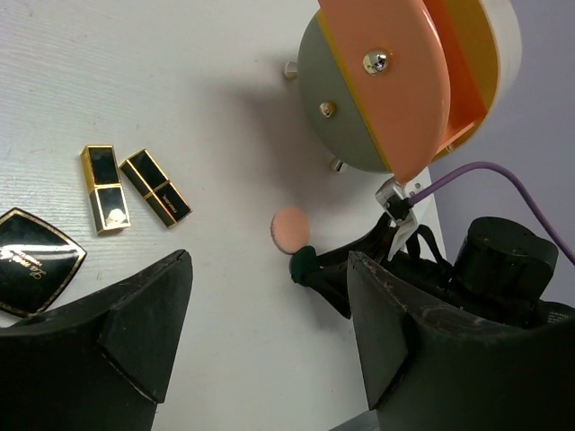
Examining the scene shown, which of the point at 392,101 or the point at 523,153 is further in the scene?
the point at 523,153

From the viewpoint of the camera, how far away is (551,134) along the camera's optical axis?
643 mm

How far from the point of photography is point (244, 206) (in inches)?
16.44

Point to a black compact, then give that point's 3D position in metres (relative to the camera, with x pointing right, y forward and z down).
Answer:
(31,260), at (-0.184, 0.258, 0.031)

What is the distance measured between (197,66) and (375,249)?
0.293 meters

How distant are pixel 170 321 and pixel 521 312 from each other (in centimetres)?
31.3

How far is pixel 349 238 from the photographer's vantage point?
529mm

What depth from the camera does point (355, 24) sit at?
29.9 centimetres

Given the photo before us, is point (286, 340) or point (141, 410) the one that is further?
point (286, 340)

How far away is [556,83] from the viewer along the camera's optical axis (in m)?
0.640

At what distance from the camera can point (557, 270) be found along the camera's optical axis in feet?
2.069

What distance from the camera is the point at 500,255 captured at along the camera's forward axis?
28.9 centimetres

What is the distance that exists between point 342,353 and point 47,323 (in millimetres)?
446

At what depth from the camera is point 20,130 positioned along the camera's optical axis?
286 mm

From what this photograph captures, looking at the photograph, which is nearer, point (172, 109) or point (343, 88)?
point (172, 109)

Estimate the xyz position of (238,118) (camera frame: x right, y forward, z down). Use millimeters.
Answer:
(-53, 441, -126)

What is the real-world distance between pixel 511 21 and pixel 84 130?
488mm

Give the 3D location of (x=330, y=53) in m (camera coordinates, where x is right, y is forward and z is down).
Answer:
(0.062, 0.436, -0.206)
